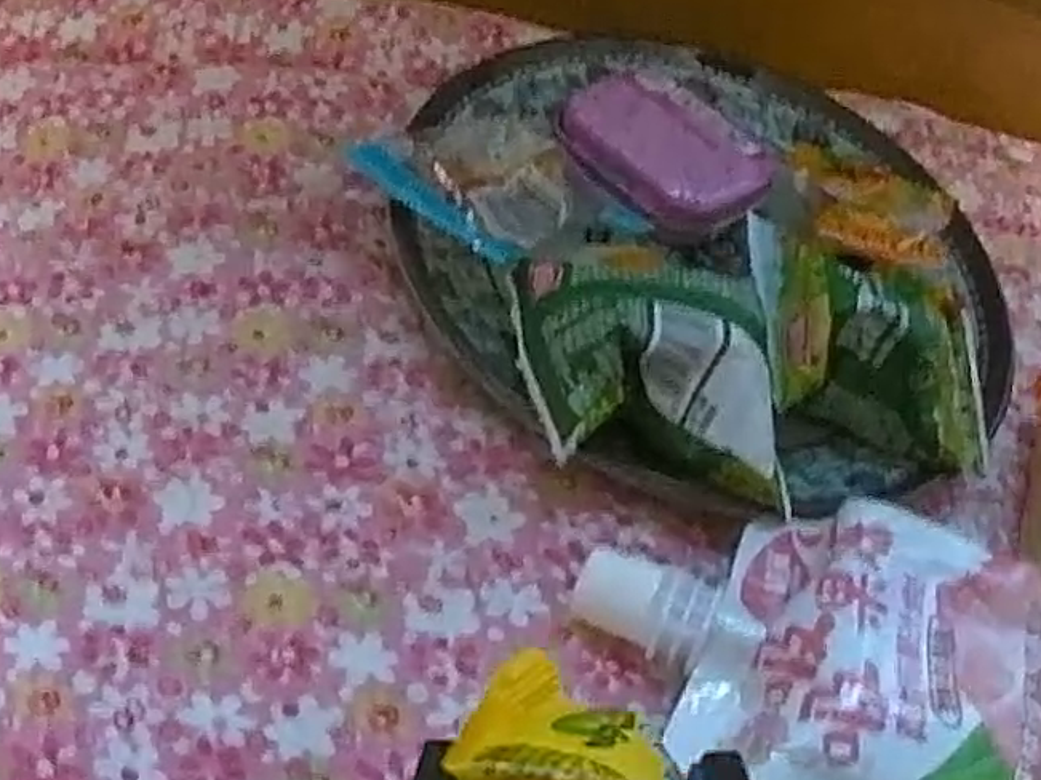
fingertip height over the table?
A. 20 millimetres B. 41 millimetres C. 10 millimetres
B
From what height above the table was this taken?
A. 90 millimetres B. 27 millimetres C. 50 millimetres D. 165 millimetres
D
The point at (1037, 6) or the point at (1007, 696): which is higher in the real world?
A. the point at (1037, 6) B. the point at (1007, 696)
A
